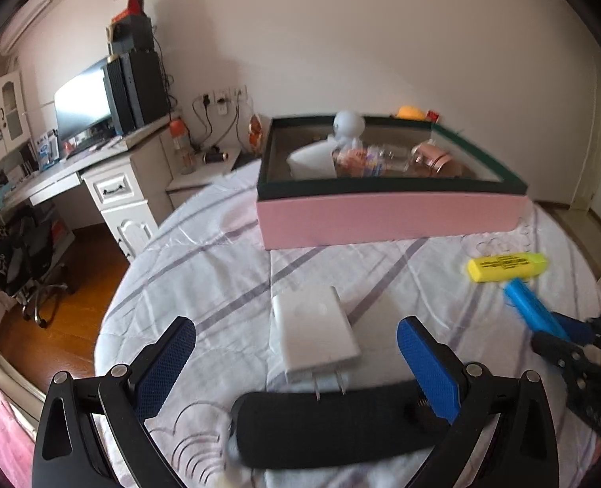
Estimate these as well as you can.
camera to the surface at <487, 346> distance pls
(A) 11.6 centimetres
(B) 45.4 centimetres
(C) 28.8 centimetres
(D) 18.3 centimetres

A

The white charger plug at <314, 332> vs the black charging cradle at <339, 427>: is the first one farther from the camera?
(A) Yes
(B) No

A

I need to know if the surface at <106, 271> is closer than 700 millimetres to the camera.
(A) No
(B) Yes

A

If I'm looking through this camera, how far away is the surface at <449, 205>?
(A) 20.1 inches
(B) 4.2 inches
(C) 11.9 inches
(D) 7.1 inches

D

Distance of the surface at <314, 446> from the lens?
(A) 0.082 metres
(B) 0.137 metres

A

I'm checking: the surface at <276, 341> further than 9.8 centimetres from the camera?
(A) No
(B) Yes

B

